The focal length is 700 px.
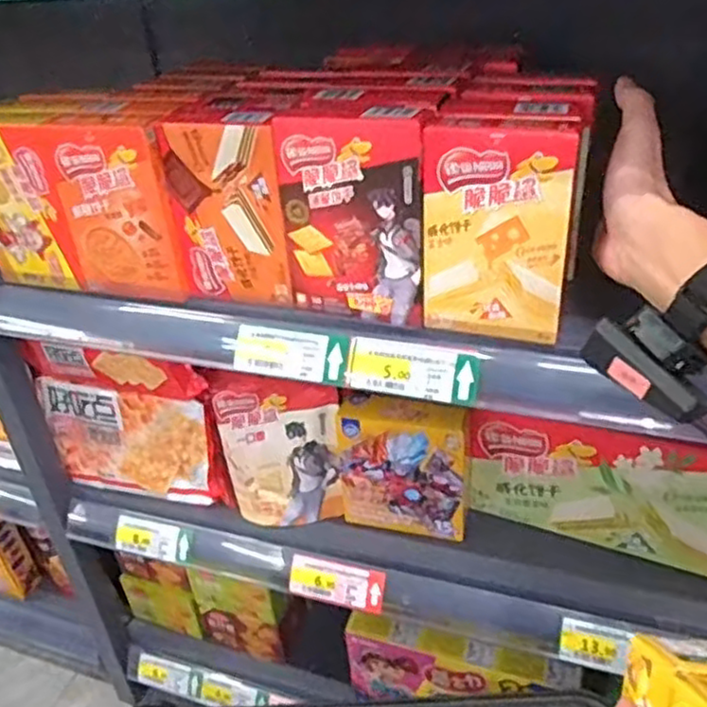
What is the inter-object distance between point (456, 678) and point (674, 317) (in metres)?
0.537

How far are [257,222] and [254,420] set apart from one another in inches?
9.51

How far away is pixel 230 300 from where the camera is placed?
579 mm

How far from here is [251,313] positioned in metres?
0.573

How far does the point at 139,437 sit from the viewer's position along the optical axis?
2.468 feet

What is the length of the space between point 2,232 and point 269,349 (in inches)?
10.64

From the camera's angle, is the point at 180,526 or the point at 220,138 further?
the point at 180,526

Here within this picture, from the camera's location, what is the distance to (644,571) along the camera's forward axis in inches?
26.30

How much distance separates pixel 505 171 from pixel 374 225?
99 millimetres

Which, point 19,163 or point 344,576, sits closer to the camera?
point 19,163

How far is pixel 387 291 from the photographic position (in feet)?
1.704

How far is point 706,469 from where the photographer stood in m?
0.593

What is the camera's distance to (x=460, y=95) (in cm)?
52.8

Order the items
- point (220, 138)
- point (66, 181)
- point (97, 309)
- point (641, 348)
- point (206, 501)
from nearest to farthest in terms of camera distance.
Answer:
1. point (641, 348)
2. point (220, 138)
3. point (66, 181)
4. point (97, 309)
5. point (206, 501)

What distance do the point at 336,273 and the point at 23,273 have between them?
30.5cm

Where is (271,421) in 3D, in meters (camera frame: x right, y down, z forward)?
(-0.082, 0.068, 0.700)

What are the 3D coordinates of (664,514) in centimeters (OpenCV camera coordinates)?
(27.6, 14.2, 63.2)

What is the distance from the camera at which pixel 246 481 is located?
0.725m

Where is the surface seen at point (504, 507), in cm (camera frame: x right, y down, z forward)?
(15.3, 15.6, 71.8)

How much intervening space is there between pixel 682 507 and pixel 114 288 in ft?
1.736

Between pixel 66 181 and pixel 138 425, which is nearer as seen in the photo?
pixel 66 181

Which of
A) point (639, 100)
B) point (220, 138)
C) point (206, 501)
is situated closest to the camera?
point (639, 100)

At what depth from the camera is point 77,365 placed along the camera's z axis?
72.6cm
